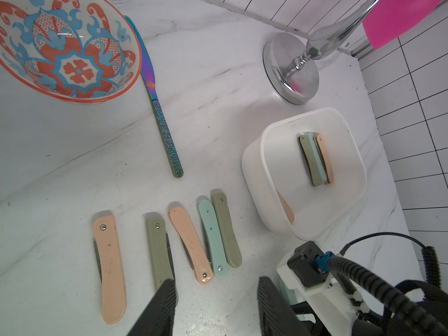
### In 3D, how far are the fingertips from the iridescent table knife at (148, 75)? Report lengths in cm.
26.5 centimeters

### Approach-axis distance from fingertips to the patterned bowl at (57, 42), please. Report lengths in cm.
19.3 centimeters

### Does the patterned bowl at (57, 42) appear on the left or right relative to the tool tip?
left

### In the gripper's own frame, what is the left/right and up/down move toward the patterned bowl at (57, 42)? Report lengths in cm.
left by 16.8 centimeters and up by 11.3 centimeters

